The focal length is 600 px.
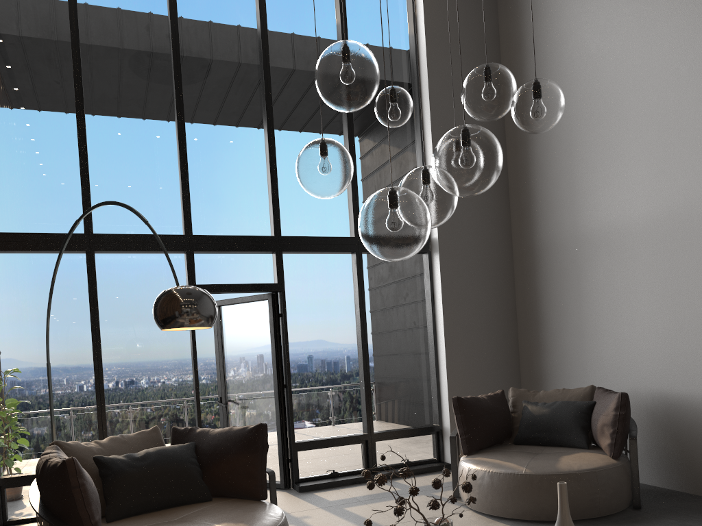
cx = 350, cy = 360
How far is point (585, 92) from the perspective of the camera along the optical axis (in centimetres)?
561

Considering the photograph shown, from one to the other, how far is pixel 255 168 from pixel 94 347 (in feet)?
7.60

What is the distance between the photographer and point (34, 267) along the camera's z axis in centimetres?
520

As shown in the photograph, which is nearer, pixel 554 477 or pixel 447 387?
pixel 554 477

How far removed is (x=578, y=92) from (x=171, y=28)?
152 inches

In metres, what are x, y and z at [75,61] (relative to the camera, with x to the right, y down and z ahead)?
(-2.41, -2.61, 5.25)

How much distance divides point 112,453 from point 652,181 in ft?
15.4

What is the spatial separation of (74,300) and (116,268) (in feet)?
1.50

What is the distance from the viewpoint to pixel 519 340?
266 inches

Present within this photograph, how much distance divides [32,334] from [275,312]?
2.17m

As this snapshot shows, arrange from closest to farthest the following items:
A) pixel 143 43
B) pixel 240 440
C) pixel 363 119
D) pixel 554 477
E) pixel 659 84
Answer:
1. pixel 240 440
2. pixel 554 477
3. pixel 659 84
4. pixel 143 43
5. pixel 363 119

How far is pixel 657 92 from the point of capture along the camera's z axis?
4.91 metres

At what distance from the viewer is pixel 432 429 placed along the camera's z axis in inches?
257

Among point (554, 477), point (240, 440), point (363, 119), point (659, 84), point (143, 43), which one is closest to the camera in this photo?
point (240, 440)

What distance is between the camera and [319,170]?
2.36m

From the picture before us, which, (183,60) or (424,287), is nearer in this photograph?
(183,60)

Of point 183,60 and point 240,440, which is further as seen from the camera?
point 183,60

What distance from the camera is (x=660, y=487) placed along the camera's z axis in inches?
202

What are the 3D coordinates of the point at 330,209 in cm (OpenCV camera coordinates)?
(-22, -157, 623)

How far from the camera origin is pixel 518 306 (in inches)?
265

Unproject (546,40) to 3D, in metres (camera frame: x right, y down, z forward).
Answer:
(1.97, -3.23, 6.05)

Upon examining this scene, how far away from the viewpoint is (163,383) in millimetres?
5589

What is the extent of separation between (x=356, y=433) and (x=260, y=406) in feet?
3.39
